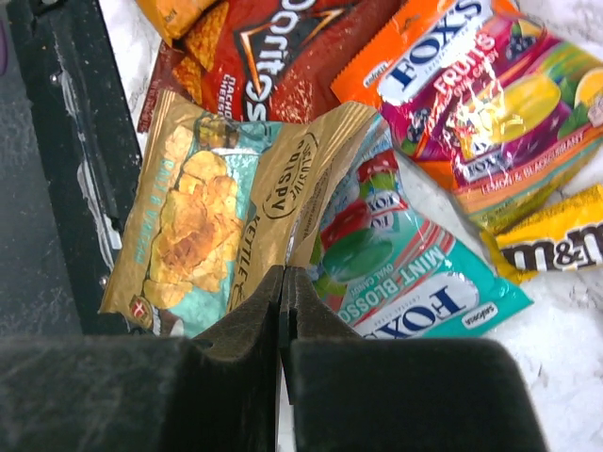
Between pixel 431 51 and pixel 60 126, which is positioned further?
pixel 60 126

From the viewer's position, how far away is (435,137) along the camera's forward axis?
25.1 centimetres

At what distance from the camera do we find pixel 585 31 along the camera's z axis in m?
0.25

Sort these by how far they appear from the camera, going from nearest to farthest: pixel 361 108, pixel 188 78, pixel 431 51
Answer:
1. pixel 361 108
2. pixel 431 51
3. pixel 188 78

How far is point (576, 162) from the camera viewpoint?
0.23 metres

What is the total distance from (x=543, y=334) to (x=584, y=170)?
114mm

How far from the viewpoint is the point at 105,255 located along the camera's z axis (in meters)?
0.37

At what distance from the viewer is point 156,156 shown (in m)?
0.31

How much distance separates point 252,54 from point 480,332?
27.1cm

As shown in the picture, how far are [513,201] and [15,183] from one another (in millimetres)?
507

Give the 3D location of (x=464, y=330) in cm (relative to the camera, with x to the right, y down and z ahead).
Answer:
(10.5, 6.7, 24.0)

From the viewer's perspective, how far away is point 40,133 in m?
0.42

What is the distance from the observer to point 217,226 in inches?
11.59

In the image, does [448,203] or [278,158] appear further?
[448,203]

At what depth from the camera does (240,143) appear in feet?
0.96

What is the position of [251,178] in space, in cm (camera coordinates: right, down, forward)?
(-4.1, -3.8, 29.0)

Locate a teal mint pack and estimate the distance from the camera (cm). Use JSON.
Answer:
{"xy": [406, 274], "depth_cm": 23.8}

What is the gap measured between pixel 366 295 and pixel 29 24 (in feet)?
1.64
